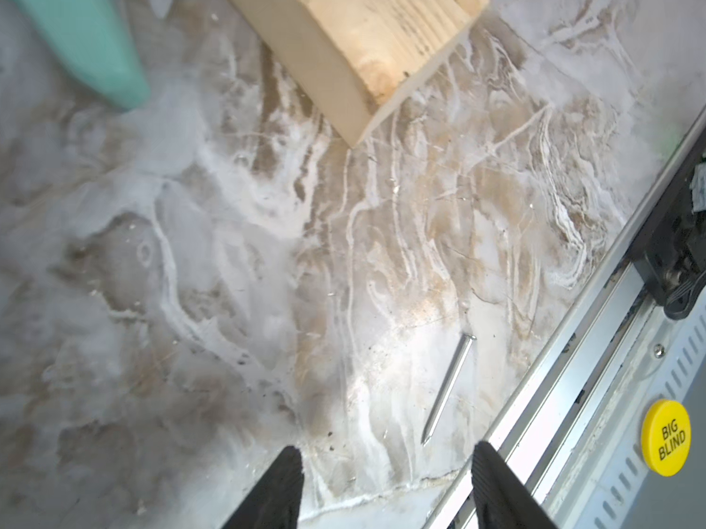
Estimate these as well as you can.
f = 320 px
[request] Range to the table @ (185, 281)? Measure in mm.
[reply] Somewhere near 136 millimetres.
[request] camera to pixel (458, 256) longer than camera to pixel (286, 314)? Yes or no?
[reply] Yes
[request] Give me the range from the camera to the loose nail @ (448, 389). Measure in mm.
[reply] Estimated at 162 millimetres.
[request] Depth to pixel (487, 439), please. Measure in mm.
[reply] Roughly 167 millimetres.
